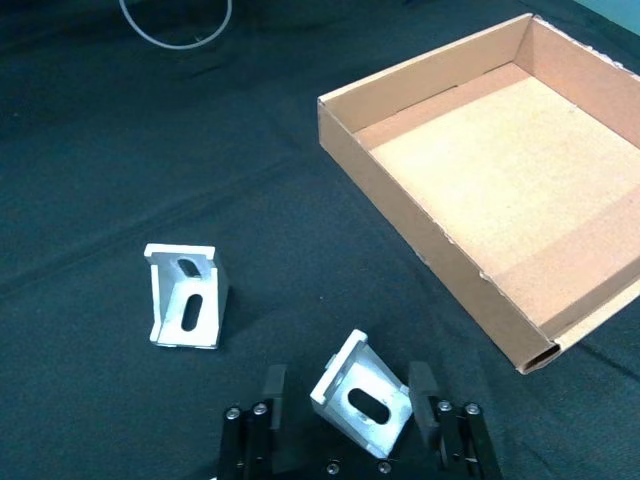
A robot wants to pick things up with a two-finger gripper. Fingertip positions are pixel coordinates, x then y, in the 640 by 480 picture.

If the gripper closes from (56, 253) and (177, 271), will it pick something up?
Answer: No

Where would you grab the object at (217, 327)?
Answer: [[137, 303], [242, 307]]

